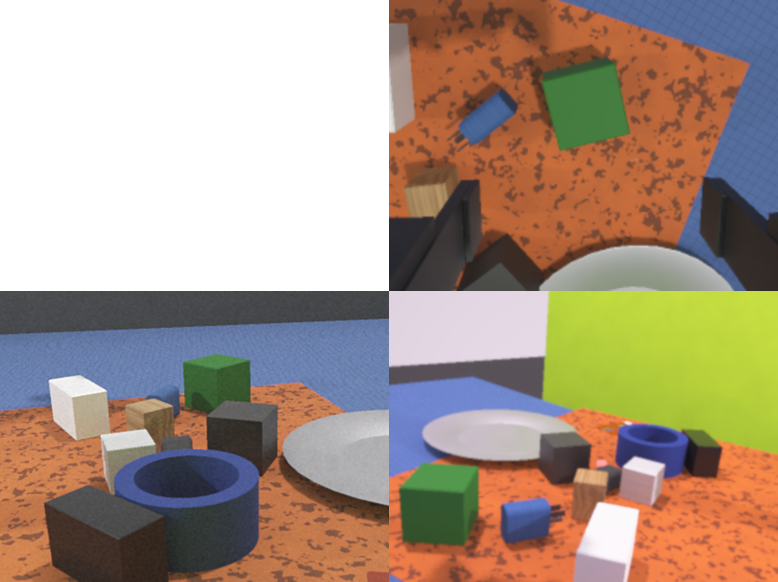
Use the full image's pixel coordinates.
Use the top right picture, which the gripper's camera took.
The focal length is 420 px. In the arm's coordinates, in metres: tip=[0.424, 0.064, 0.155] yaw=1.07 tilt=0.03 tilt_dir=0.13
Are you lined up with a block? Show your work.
Block: at (585, 103)
Where the gripper would land: (571, 105)
Error right in the image ≈ 0.010 m
Error up in the image ≈ 0.002 m
Image right, in the arm's axes = (cos(yaw), sin(yaw)) = (cos(1.07), sin(1.07)) = (0.480, 0.877)
Image up, in the arm's axes = (-sin(yaw), cos(yaw)) = (-0.877, 0.480)
Move = error right * image right + error up * image up = 0.010 * (0.480, 0.877) + 0.002 * (-0.877, 0.480) = (0.003, 0.010) m
New position = tip + move = (0.424, 0.064) + (0.003, 0.010) = (0.427, 0.074) m
Length of the move = sqrt(0.003^2 + 0.010^2) = 0.010 m
Lined up (within 0.02 m)? 0.010 < 0.02, so yes
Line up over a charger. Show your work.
Charger: at (486, 119)
Where the gripper would land: (571, 105)
Error right in the image ≈ -0.070 m
Error up in the image ≈ -0.016 m
Image right, in the arm's axes = (cos(yaw), sin(yaw)) = (cos(1.07), sin(1.07)) = (0.480, 0.877)
Image up, in the arm's axes = (-sin(yaw), cos(yaw)) = (-0.877, 0.480)
Move = error right * image right + error up * image up = -0.070 * (0.480, 0.877) + (-0.016) * (-0.877, 0.480) = (-0.020, -0.069) m
New position = tip + move = (0.424, 0.064) + (-0.020, -0.069) = (0.404, -0.005) m
Length of the move = sqrt((-0.020)^2 + (-0.069)^2) = 0.072 m
Lined up already (within 0.02 m)? 0.072 >= 0.02, so no
